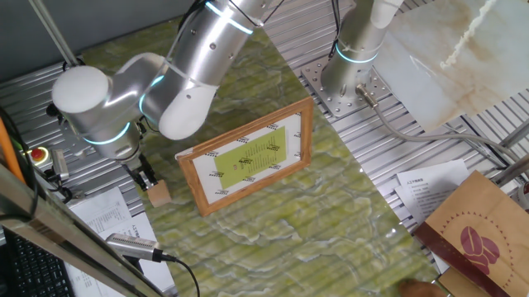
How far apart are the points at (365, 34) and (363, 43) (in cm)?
3.2
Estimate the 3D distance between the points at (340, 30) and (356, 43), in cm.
6.3
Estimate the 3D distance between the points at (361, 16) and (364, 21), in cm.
1.4
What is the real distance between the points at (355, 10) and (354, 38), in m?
0.077
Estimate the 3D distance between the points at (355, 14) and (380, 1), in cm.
9.8
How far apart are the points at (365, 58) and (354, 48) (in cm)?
5.8
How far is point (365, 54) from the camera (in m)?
1.058
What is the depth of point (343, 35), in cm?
104.6
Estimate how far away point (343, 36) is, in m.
1.047
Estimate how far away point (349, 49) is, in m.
1.057
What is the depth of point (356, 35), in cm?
100.9
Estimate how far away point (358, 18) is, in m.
0.970
